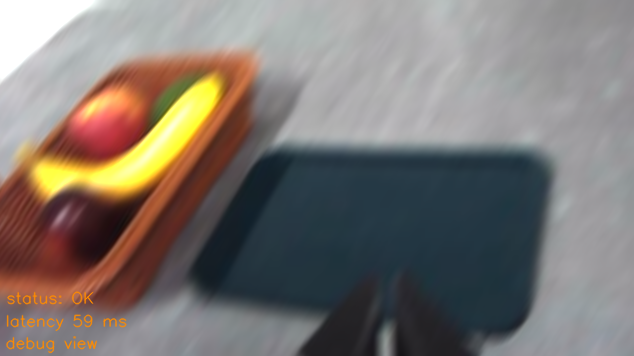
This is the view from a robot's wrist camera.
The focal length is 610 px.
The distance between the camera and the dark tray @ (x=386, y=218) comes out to 477 mm.
